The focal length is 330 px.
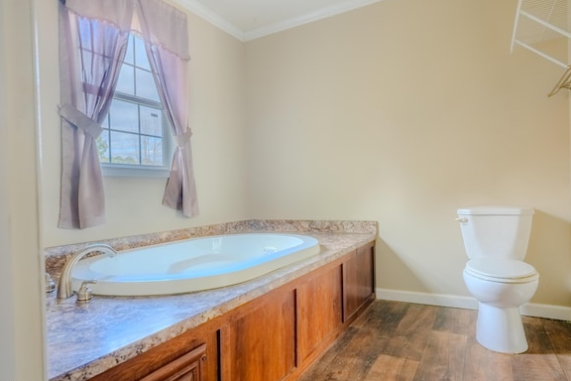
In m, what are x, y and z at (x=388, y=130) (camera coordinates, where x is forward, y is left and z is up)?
(2.76, -0.85, 0.50)

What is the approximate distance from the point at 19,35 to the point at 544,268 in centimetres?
292

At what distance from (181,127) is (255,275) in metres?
1.58

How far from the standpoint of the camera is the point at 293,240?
2.40 metres

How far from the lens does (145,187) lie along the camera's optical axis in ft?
7.80

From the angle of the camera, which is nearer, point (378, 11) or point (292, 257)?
point (292, 257)

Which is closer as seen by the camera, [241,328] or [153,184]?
[241,328]

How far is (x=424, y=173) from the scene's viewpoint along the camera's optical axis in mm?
2626

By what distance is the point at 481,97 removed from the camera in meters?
2.44

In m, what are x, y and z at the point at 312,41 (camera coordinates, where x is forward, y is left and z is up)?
(3.09, -0.25, 1.38)

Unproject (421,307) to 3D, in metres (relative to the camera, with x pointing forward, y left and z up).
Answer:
(2.59, -1.06, -0.91)

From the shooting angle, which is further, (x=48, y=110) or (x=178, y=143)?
(x=178, y=143)

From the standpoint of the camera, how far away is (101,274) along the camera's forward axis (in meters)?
1.46

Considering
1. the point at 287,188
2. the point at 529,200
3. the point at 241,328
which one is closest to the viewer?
the point at 241,328

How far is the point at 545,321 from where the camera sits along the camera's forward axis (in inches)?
87.7

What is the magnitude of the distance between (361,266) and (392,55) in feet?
5.68

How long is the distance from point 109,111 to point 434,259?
8.50ft

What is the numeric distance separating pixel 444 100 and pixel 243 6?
1866 mm

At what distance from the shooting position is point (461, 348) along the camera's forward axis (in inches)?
75.1

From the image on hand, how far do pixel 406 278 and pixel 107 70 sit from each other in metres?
2.63

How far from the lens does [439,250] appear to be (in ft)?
8.46

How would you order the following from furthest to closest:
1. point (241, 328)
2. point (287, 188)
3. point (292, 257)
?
point (287, 188) → point (292, 257) → point (241, 328)

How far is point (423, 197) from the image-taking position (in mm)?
2631
